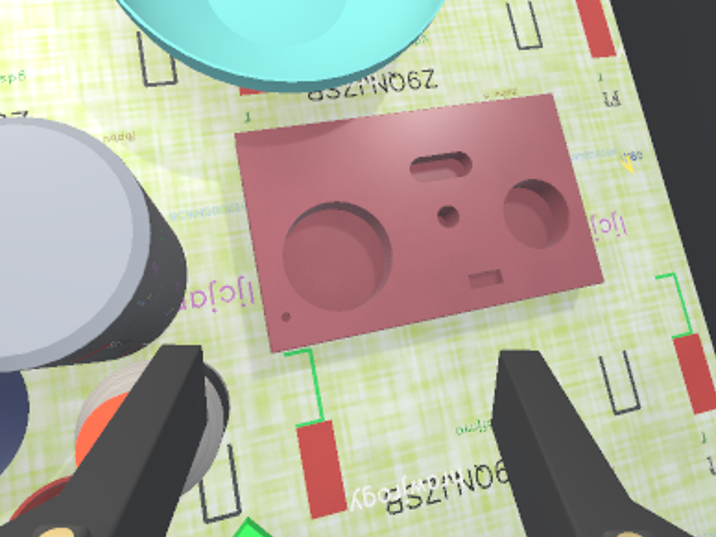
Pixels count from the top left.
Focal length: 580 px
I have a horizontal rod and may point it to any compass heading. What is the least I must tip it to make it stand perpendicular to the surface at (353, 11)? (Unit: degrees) 62 deg
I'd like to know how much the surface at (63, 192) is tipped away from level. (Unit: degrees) 0 deg
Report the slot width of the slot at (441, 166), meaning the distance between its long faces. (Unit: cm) 1.3 cm
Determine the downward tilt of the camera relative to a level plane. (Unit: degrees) 78 deg
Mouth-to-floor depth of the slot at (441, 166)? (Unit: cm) 1.2 cm
